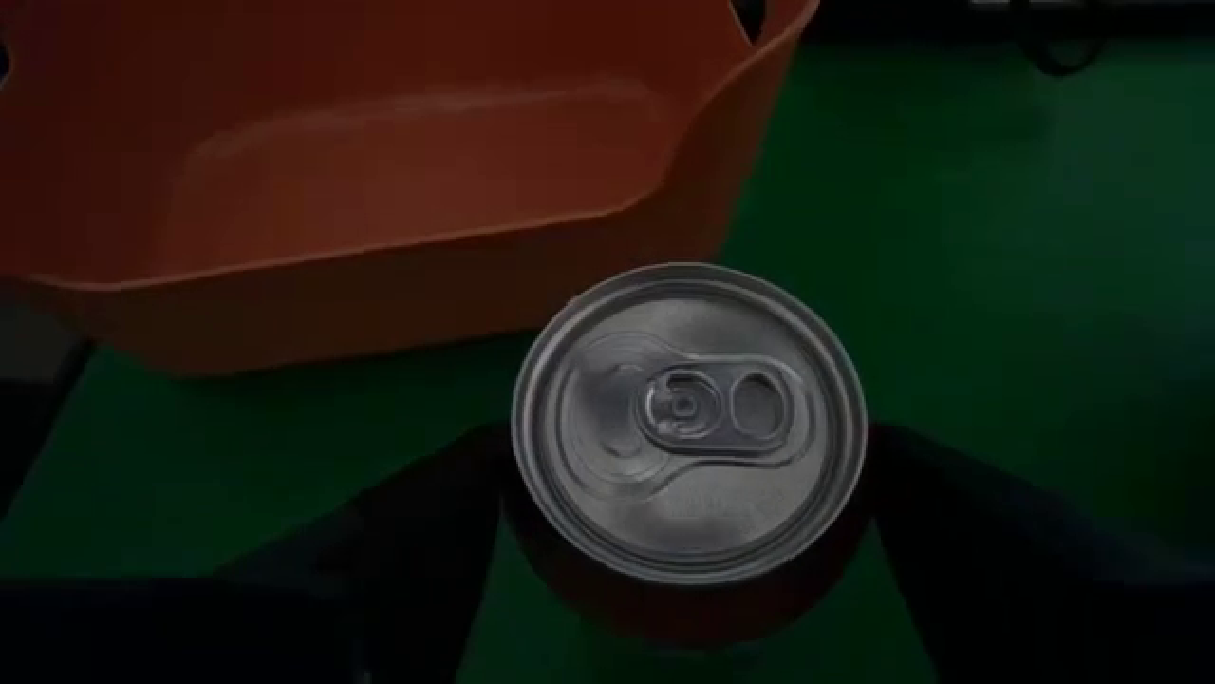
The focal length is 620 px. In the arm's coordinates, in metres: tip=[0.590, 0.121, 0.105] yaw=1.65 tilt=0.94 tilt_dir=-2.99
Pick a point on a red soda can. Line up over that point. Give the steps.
Red soda can: at (688, 418)
Spot straight below the gripper: (670, 450)
Gap right in the picture ≈ 0.003 m
Gap up in the picture ≈ -0.001 m
Picture right, in the arm's axes = (cos(yaw), sin(yaw)) = (cos(1.65), sin(1.65)) = (-0.079, 0.997)
Picture up, in the arm's axes = (-sin(yaw), cos(yaw)) = (-0.997, -0.079)
Move = gap right * picture right + gap up * picture up = 0.003 * (-0.079, 0.997) + (-0.001) * (-0.997, -0.079) = (0.001, 0.003) m
Goal = tip + move = (0.590, 0.121) + (0.001, 0.003) = (0.591, 0.124) m
Length of the move = sqrt(0.001^2 + 0.003^2) = 0.003 m
Lined up already (within 0.02 m)? 0.003 < 0.02, so yes
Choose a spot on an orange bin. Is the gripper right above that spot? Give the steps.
Orange bin: at (380, 171)
Spot straight below the gripper: (670, 450)
Gap right in the picture ≈ -0.127 m
Gap up in the picture ≈ 0.179 m
Picture right, in the arm's axes = (cos(yaw), sin(yaw)) = (cos(1.65), sin(1.65)) = (-0.079, 0.997)
Picture up, in the arm's axes = (-sin(yaw), cos(yaw)) = (-0.997, -0.079)
Move = gap right * picture right + gap up * picture up = -0.127 * (-0.079, 0.997) + 0.179 * (-0.997, -0.079) = (-0.168, -0.141) m
Goal = tip + move = (0.590, 0.121) + (-0.168, -0.141) = (0.422, -0.020) m
Length of the move = sqrt((-0.168)^2 + (-0.141)^2) = 0.219 m
Lined up (within 0.02 m)? 0.219 >= 0.02, so no
